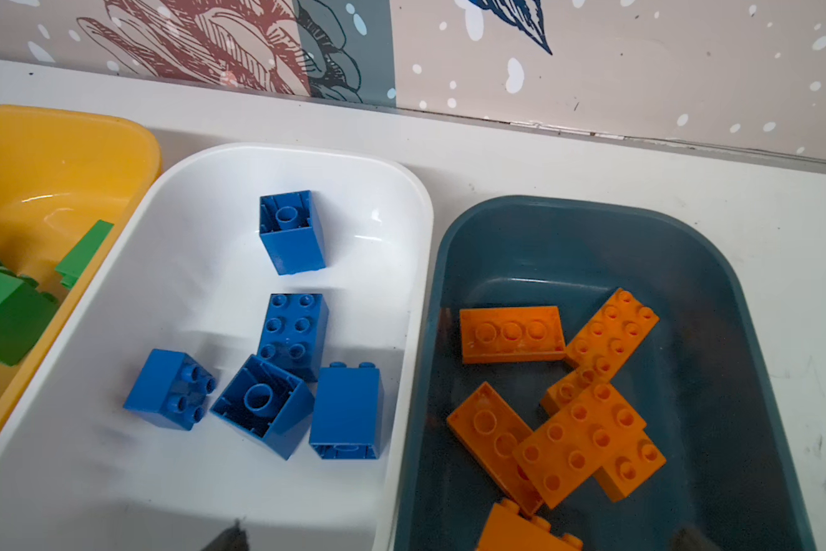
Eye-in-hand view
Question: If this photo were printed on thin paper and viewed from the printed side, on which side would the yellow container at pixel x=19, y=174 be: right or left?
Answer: left

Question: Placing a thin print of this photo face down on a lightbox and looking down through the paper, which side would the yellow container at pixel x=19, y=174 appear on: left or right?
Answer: right

